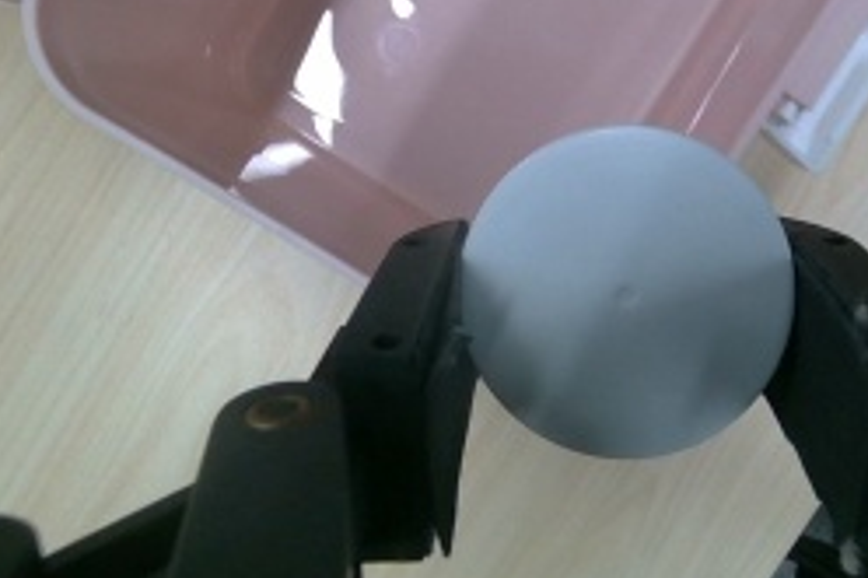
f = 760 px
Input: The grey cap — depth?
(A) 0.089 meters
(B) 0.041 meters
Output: (A) 0.089 meters
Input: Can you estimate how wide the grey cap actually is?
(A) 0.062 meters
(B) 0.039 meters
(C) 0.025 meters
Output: (B) 0.039 meters
